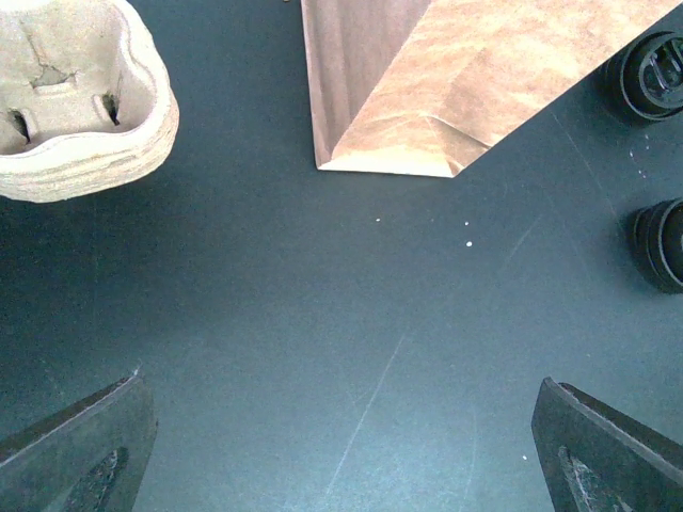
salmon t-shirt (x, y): Not found
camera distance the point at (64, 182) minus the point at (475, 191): -15.6 cm
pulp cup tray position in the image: (75, 101)
